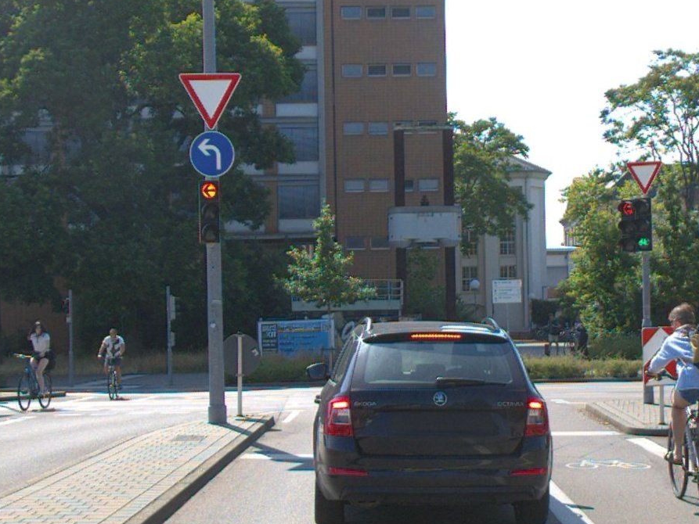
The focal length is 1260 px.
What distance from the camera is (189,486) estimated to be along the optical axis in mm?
10588

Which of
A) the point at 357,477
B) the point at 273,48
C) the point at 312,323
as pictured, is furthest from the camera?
the point at 273,48

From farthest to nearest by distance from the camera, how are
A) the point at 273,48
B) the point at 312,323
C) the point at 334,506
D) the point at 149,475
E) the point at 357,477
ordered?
the point at 273,48 > the point at 312,323 > the point at 149,475 > the point at 334,506 > the point at 357,477

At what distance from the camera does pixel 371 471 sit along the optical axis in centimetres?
838

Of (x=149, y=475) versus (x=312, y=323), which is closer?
(x=149, y=475)

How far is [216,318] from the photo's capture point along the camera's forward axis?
62.8m

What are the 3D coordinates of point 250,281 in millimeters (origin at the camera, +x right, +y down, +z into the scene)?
(-4907, 971, 63570)

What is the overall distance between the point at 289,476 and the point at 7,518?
355 centimetres

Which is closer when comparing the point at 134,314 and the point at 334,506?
the point at 334,506

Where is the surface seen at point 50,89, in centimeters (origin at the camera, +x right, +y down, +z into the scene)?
(-1238, -682, 5359)

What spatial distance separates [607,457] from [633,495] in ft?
9.57

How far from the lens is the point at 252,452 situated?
14.4 metres

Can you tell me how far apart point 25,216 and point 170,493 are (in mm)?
45132

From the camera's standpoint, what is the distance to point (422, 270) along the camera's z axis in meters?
70.7

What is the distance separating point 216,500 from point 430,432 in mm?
2733

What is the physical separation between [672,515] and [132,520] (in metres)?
4.13

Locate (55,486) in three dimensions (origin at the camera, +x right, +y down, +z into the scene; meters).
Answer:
(-2.45, 1.80, 10.68)

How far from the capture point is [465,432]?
8435mm

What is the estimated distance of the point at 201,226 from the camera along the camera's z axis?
56.3m

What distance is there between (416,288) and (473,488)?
2324 inches

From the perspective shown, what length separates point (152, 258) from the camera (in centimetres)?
5586

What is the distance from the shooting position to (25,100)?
5402 cm

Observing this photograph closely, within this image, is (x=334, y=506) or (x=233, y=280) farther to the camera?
(x=233, y=280)
